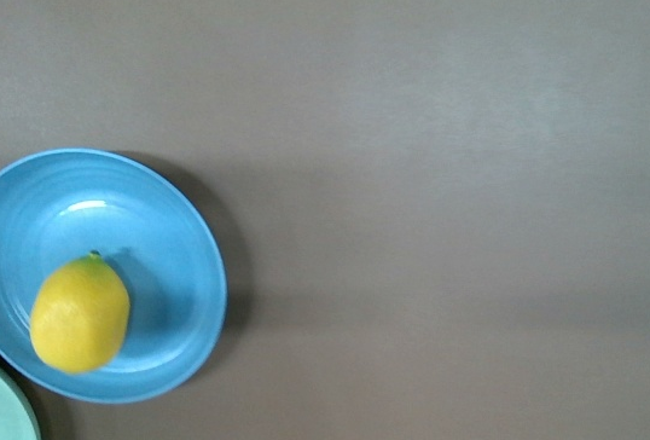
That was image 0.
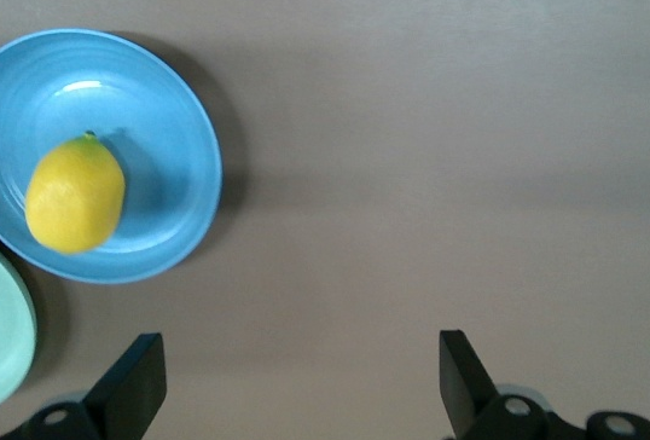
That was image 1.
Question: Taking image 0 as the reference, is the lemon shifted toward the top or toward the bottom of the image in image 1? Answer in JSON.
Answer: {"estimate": "toward the top"}

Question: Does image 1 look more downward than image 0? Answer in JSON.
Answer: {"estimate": "yes"}

